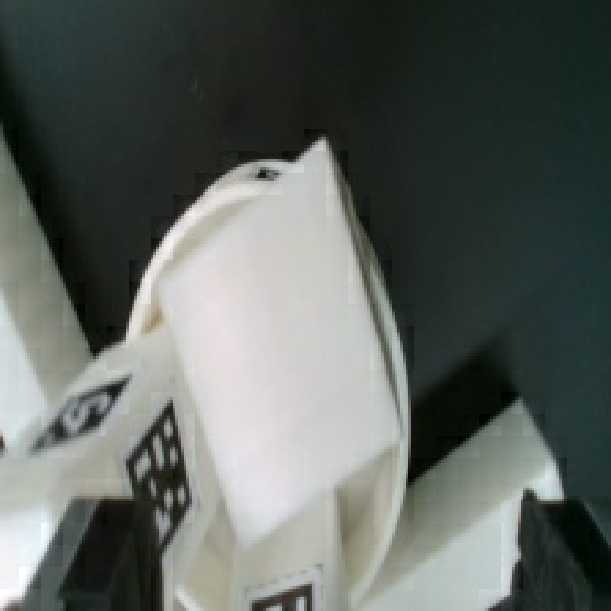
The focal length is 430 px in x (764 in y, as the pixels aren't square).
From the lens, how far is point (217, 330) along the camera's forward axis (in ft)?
0.26

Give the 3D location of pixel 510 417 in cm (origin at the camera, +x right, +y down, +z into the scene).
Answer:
(8.1, 2.5, 17.0)

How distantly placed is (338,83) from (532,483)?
0.10 meters

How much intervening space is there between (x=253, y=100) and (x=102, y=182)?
0.207ft

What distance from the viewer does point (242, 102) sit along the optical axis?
164 millimetres

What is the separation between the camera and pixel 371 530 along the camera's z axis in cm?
16.5

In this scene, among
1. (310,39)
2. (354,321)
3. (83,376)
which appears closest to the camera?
(354,321)

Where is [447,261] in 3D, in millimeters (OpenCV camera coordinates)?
(55, -10, 168)

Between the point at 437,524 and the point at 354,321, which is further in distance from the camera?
the point at 437,524

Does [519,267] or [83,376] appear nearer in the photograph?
[83,376]

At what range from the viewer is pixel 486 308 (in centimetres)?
17.0

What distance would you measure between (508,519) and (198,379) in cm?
12.0

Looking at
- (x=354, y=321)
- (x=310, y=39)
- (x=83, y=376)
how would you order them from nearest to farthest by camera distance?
(x=354, y=321) → (x=83, y=376) → (x=310, y=39)

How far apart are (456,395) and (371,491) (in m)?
0.04

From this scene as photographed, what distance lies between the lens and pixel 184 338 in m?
0.08

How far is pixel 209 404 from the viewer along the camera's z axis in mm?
80

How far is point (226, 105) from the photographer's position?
16.4 cm

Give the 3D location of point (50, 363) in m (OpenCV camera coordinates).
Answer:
(-0.094, 0.012, 0.161)

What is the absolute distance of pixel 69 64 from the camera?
0.542ft

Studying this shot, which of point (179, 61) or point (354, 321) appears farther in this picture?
point (179, 61)

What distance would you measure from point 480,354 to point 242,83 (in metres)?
0.11

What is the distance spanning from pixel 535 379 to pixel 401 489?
6.7 centimetres

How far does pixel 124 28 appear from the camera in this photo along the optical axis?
0.531 ft
